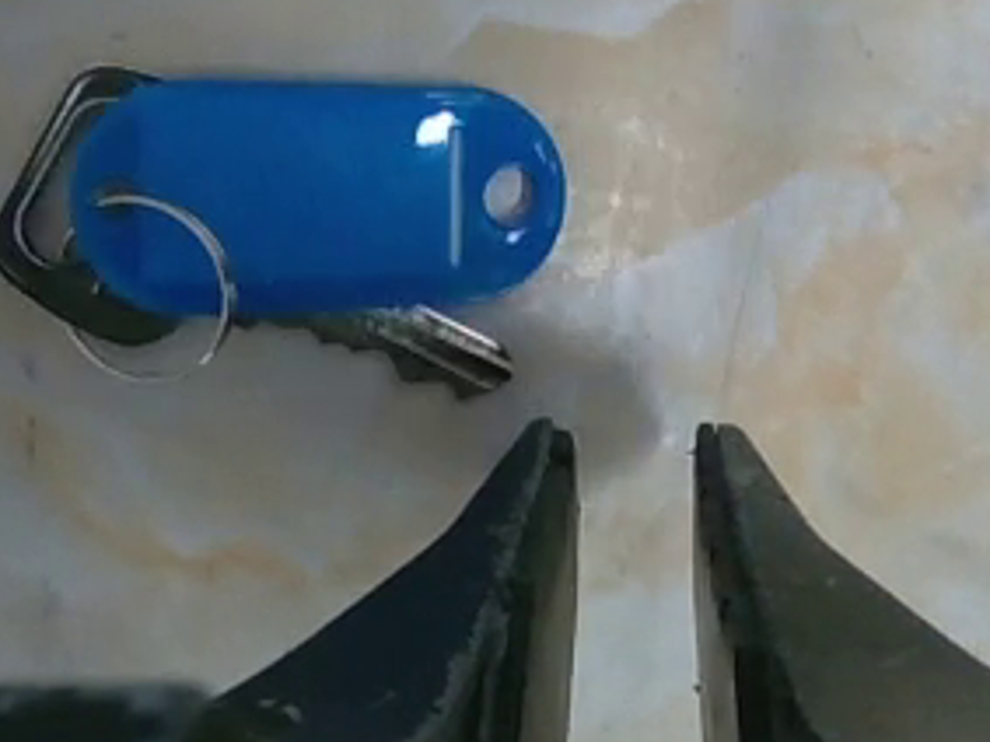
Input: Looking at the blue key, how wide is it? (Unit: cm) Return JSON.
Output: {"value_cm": 2.2}
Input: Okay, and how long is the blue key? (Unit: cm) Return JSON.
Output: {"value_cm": 4.8}
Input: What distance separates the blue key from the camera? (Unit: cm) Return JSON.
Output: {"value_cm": 13.1}
